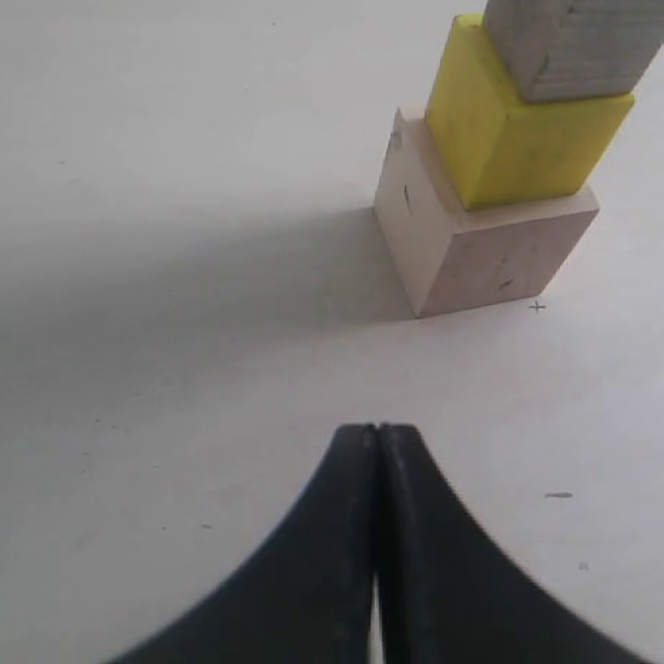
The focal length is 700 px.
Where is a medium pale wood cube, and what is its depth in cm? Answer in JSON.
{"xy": [459, 258], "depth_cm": 33.5}
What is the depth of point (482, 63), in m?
0.286
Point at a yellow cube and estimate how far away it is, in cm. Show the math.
Position in the image: (510, 150)
Endpoints: (433, 91), (589, 172)
Span in pixels = √((589 - 433)² + (172 - 91)²) = 176 px
Actual span ≈ 8.1 cm
Depth = focal length × actual span / span in pixels = 700 × 8.1 / 176 = 32.2 cm
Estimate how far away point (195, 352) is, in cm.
34.4
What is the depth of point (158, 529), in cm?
29.7
